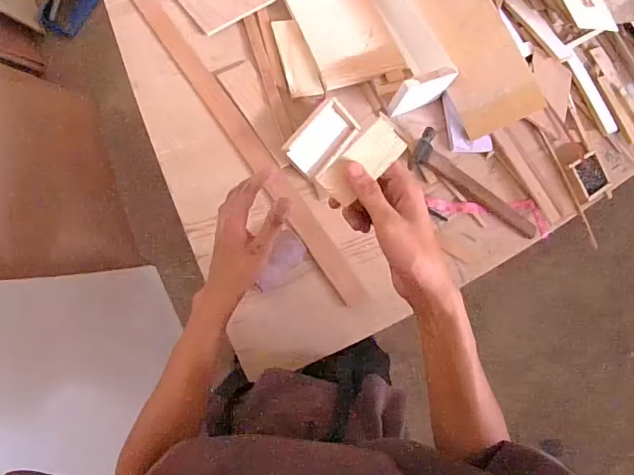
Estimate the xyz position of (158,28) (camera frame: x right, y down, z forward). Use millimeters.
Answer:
(-325, -439, 836)

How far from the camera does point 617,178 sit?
0.952 metres

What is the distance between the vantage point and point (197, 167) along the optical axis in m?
0.785

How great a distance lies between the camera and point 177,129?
79.6cm

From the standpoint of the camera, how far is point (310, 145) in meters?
0.777

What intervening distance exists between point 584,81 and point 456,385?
957 mm

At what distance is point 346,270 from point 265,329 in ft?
0.552

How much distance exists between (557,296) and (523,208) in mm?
850

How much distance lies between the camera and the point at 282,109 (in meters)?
0.838

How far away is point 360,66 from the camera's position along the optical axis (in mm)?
863

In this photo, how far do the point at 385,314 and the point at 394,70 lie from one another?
19.06 inches

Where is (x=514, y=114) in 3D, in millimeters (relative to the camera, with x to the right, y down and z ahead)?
(386, -228, 793)

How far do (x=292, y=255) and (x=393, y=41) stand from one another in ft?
1.645

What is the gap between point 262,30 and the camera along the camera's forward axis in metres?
0.866

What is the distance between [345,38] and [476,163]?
14.49 inches

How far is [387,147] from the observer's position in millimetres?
401

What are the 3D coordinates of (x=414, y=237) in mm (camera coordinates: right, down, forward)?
(83, 1, 384)

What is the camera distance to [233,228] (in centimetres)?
50.3
